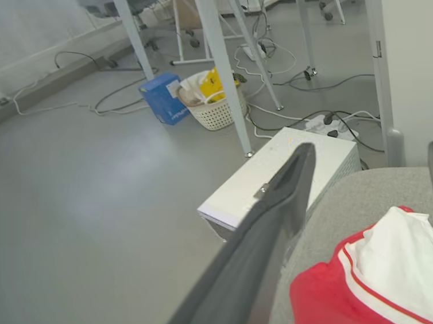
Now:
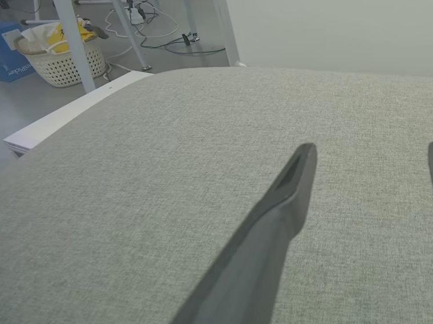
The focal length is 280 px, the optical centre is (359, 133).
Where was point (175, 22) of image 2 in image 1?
[292, 56]
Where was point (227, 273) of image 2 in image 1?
on the gripper
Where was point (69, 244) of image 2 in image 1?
out of view
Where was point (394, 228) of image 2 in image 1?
out of view
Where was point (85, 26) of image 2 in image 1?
[230, 75]
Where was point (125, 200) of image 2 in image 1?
out of view
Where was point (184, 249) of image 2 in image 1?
out of view
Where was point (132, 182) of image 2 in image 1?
out of view
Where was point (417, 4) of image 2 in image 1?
out of view
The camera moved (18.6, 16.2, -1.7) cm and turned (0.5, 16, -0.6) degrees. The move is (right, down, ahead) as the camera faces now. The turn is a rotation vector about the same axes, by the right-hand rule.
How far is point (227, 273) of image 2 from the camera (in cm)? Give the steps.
Same point in image 1: it moves with the camera, so can't triangulate
Depth ≈ 5.7 cm
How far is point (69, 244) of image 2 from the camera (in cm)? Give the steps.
Same point in image 1: out of view, so can't triangulate
Depth ≈ 17.1 cm
